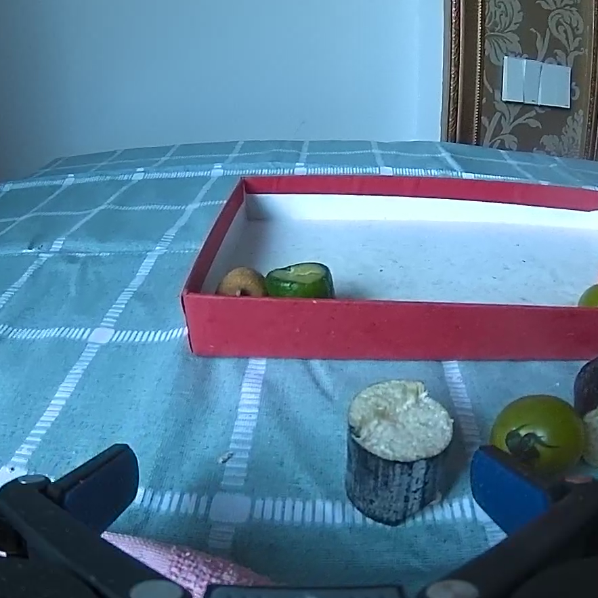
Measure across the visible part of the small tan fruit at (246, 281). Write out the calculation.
Real span: about 2.2 cm
Edge pixels: (220, 281), (264, 282)
Apparent span = sqrt((264 - 220)^2 + (282 - 281)^2) = 44 px
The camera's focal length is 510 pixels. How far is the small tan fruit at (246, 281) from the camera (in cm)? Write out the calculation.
Depth = focal length * real span / apparent span = 510 * 2.2 / 44 = 25.5 cm
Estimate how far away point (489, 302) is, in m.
0.28
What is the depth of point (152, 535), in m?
0.15
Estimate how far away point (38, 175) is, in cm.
58.0
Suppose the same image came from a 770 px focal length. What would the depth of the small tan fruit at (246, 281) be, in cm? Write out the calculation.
Depth = focal length * real span / apparent span = 770 * 2.2 / 44 = 38.5 cm
